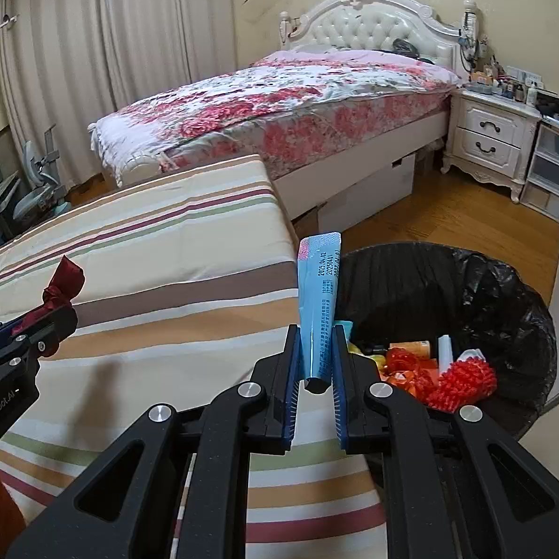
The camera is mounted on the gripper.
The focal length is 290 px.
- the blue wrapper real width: 0.6 inches
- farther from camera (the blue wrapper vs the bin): the bin
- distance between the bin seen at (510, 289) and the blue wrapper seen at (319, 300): 10.0 inches
